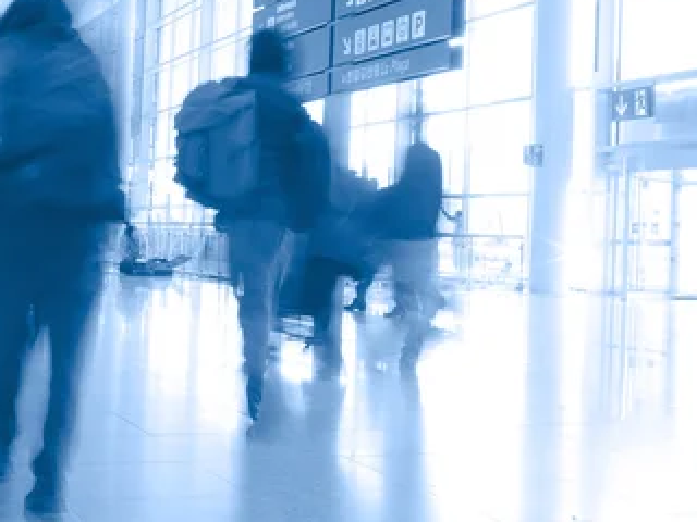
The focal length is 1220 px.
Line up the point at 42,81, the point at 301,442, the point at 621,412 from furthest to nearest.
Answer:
the point at 621,412 > the point at 301,442 > the point at 42,81

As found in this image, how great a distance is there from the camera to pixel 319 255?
859 centimetres

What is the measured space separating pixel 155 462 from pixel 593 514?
5.54 ft

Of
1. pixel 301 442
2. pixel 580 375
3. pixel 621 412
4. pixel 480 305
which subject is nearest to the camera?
pixel 301 442

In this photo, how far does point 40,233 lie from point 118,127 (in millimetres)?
457

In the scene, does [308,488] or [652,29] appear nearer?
[308,488]

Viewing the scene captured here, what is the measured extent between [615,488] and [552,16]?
14961mm

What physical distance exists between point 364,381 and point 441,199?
1.50 meters

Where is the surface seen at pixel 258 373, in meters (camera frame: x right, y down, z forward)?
(-0.41, 0.51, 5.58)

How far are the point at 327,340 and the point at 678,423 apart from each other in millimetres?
2731

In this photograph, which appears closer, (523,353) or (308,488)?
(308,488)

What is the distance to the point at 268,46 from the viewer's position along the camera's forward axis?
18.8 feet

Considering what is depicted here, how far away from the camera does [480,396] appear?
6980 millimetres

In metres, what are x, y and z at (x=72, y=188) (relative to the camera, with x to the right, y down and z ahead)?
(-0.89, -0.23, 3.89)

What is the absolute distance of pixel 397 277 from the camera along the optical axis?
8.64m

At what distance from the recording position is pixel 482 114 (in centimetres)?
2179

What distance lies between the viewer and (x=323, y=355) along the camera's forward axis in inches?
321

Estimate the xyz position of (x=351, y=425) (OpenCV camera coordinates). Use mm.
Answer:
(14, 772, 5789)

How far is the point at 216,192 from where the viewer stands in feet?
17.9

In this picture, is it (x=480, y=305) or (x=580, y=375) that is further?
(x=480, y=305)

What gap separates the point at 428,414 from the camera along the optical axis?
6.21 meters

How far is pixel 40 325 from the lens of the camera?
4.08 meters

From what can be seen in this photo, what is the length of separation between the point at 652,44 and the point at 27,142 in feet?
55.2
